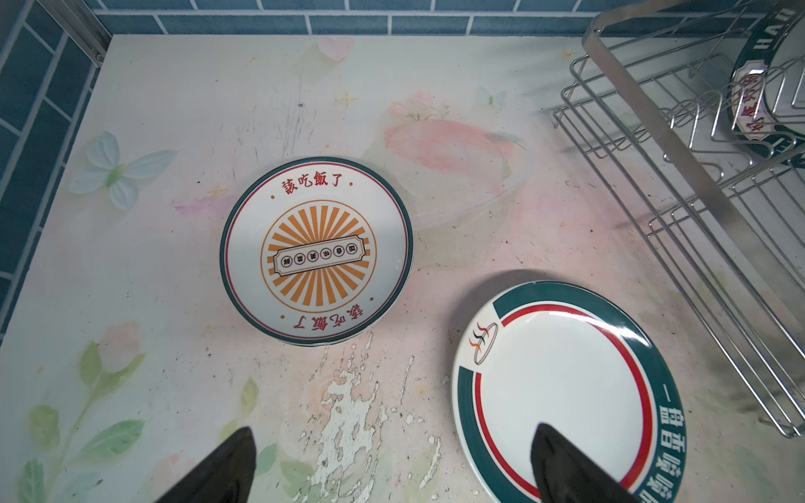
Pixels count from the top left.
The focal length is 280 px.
(1) is the claw on the right of the teal-banded plate @ [557, 360]? Reply YES or NO.
Solution: NO
(2) Horizontally in the photo, is the path from the orange-sunburst white plate @ [317, 242] to the teal-banded plate @ [557, 360] to the right or to the left?
Solution: right
(3) Suppose the gripper extends 45 centimeters forward. Do the fingertips end up beyond the point level with the orange-sunburst white plate @ [317, 242]? Reply YES or NO.
Solution: YES
